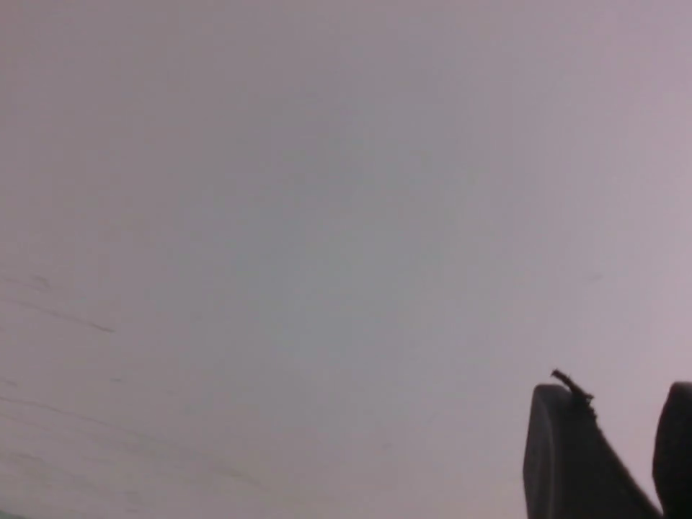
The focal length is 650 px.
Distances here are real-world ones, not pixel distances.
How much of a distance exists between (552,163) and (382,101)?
11.2 centimetres

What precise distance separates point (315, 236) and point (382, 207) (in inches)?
1.91

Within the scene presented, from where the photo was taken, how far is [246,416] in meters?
0.486

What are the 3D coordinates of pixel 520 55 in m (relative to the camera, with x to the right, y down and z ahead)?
(0.101, -0.118, 0.378)

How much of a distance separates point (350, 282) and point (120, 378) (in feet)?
0.610

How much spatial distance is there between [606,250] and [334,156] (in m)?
0.187

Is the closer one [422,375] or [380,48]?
[380,48]

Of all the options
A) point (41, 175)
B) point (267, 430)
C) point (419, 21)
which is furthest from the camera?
point (267, 430)

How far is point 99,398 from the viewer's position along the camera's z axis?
489 millimetres

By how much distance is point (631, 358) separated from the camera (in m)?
0.450

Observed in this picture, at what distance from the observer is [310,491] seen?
1.662ft

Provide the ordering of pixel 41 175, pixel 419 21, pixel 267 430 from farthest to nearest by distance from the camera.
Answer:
pixel 267 430
pixel 41 175
pixel 419 21

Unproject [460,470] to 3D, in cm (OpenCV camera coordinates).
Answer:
(8.7, 16.1, 49.3)

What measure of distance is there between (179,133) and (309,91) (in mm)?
85

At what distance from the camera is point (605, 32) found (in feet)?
1.216

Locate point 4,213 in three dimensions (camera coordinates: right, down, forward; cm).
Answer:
(-22.4, -3.0, 43.8)

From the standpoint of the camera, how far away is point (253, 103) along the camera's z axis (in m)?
0.398

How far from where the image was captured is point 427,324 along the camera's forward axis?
449mm

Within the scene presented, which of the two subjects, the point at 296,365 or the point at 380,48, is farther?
the point at 296,365

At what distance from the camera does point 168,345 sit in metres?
0.468

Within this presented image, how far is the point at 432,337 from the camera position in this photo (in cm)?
45.3

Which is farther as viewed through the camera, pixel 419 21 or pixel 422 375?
pixel 422 375

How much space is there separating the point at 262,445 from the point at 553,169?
29.0 centimetres
